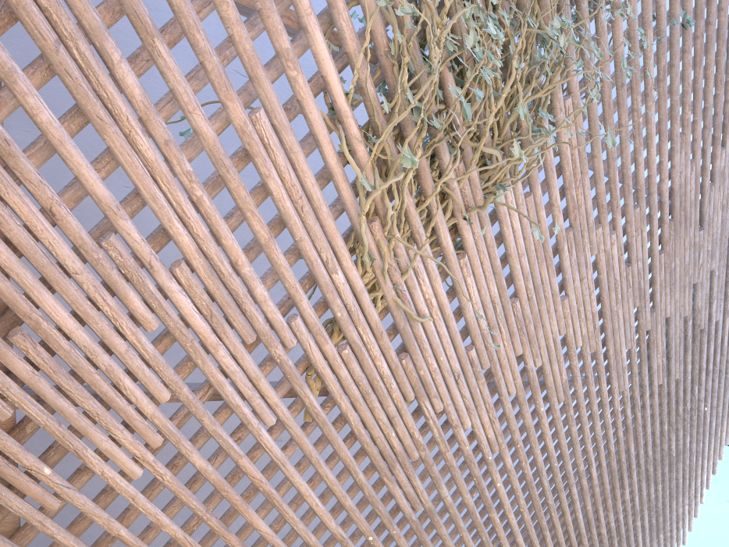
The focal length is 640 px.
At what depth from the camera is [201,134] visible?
1373mm

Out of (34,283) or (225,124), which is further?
(225,124)

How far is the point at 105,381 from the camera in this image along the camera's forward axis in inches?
49.9

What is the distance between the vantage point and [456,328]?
200 centimetres

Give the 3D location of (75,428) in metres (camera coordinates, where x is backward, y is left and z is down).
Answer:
(-1.29, 0.59, 0.30)

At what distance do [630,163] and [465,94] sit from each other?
0.92 m

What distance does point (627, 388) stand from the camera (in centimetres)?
297

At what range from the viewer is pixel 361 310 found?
5.75 ft

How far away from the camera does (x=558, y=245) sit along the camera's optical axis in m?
2.34

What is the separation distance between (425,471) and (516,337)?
54cm

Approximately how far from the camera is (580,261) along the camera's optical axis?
243 centimetres

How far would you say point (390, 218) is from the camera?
5.71ft

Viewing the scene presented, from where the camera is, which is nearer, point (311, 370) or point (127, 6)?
point (127, 6)

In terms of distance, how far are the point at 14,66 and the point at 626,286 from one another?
7.34 feet

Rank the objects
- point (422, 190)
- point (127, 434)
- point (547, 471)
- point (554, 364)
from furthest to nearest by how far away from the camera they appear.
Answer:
point (547, 471)
point (554, 364)
point (422, 190)
point (127, 434)

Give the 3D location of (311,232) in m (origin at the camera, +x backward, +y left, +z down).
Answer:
(-1.58, 0.12, -0.08)

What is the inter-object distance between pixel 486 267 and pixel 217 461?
1.00 metres

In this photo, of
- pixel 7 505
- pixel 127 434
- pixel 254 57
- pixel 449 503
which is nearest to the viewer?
pixel 7 505

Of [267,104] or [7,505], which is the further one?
[267,104]

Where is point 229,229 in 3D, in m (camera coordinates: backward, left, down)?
(-1.43, 0.27, -0.08)

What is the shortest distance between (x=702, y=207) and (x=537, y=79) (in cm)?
147

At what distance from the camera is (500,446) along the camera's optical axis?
91.9 inches

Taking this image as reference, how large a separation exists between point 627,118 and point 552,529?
1.73m
